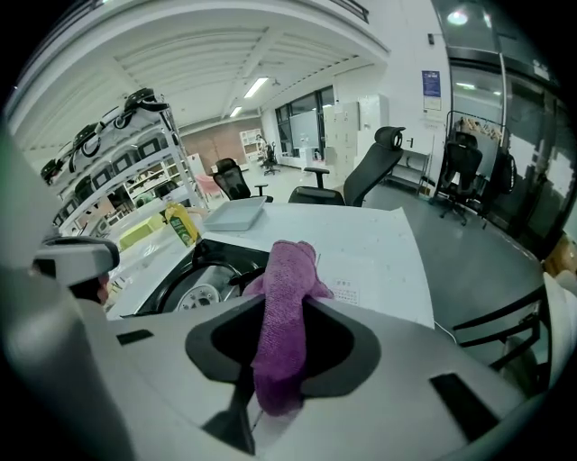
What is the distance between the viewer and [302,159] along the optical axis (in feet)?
13.45

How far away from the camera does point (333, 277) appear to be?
0.14 m

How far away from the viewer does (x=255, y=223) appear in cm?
42.1

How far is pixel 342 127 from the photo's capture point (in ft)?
7.59

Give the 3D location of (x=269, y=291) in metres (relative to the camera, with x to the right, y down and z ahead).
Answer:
(-0.013, 0.044, 0.091)

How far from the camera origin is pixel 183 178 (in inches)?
38.24

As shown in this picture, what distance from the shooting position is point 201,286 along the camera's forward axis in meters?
0.16

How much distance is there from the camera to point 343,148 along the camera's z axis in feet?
8.27

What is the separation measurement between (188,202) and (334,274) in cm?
224.6

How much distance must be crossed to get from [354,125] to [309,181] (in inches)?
67.84

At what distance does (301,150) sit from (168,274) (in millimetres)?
4623

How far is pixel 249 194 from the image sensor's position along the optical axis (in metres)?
2.16

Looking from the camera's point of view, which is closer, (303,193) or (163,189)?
(163,189)

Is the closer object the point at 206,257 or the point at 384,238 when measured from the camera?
the point at 206,257

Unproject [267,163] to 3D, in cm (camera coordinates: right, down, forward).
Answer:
(-72.8, -242.9, 470.8)

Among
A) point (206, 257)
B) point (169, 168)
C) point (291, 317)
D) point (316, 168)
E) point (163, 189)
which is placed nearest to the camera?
point (291, 317)

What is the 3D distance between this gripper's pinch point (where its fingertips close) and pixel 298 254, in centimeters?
3.7

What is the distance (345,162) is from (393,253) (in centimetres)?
302.8

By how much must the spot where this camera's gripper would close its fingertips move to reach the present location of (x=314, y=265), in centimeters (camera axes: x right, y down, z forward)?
(3.0, -2.3, 0.5)

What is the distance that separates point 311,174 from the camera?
12.992 ft

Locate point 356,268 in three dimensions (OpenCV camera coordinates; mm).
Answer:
(81, 46, 147)

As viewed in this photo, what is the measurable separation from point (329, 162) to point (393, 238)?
315.7cm

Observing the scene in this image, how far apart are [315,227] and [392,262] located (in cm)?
19.9

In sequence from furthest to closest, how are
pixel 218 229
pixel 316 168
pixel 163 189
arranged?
pixel 316 168 > pixel 218 229 > pixel 163 189

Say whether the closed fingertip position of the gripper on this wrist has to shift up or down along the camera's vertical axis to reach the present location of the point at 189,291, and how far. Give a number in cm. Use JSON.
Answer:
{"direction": "down", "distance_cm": 3.4}

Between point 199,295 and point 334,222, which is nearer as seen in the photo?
point 199,295

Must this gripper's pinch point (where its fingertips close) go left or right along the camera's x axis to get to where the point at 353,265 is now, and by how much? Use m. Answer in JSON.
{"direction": "right", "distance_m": 0.087}
